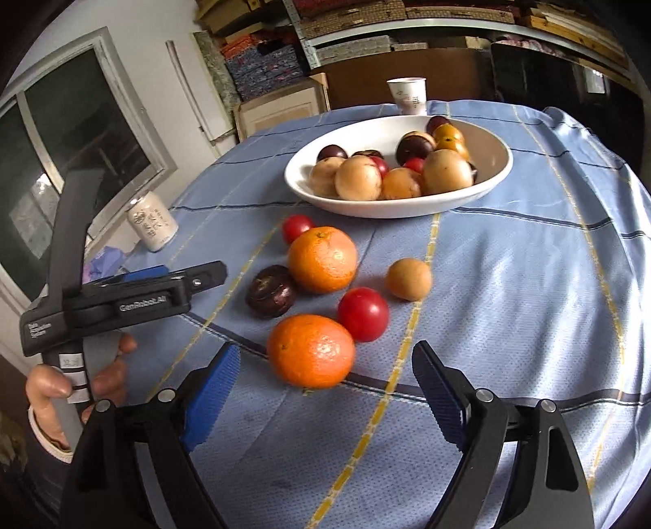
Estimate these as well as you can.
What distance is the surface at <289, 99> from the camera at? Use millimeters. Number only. 1149
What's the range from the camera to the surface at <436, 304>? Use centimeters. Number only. 15.3
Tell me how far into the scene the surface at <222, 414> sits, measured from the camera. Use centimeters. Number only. 13.8
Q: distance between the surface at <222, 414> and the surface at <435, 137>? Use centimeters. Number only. 33.8
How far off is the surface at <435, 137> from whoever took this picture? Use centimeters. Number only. 24.1
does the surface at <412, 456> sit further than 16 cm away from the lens no
